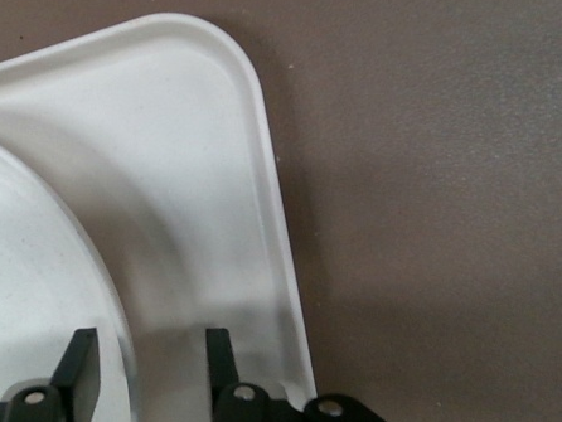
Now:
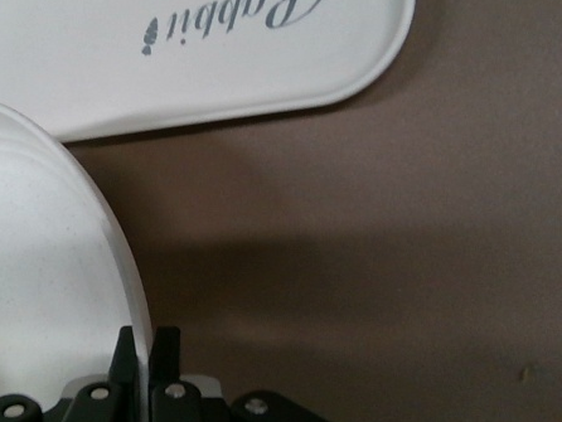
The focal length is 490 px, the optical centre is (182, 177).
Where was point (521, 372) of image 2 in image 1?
out of view
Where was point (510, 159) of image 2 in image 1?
out of view
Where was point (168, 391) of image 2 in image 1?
on the gripper
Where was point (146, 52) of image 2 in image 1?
out of view
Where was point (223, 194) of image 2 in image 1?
out of view
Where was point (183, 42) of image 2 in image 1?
out of view
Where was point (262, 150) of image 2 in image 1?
out of view
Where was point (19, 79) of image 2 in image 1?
out of view
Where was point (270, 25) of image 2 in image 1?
out of view
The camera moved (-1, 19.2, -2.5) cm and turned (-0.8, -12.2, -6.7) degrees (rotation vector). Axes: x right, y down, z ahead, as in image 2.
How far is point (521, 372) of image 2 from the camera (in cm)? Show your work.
Same point in image 1: out of view, so can't triangulate
Estimated depth: about 15.2 cm
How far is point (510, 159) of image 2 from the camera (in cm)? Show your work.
Same point in image 1: out of view, so can't triangulate
Estimated depth: about 15.4 cm
